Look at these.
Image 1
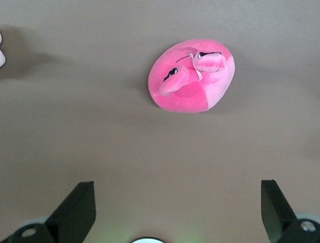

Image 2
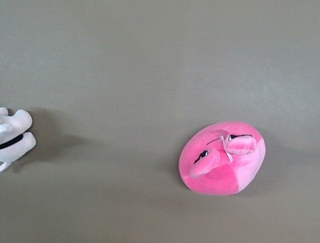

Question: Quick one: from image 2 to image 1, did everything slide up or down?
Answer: up

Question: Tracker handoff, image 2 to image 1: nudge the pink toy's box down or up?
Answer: up

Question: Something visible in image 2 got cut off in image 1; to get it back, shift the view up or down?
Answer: up

